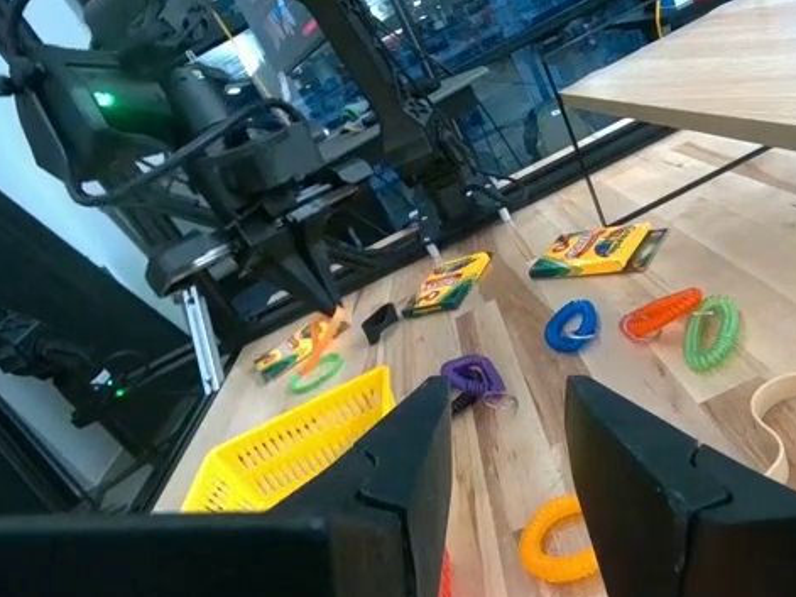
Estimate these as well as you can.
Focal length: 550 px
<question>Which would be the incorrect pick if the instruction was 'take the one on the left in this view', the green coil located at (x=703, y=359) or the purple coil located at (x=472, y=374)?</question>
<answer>The green coil.</answer>
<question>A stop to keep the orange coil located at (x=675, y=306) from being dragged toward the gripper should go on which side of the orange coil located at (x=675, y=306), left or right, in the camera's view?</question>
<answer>Left.</answer>
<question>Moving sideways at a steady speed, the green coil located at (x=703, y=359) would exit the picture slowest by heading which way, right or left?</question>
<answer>Left.</answer>
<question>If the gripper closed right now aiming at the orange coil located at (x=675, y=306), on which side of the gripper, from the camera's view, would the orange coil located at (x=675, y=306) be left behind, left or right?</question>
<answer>Right.</answer>
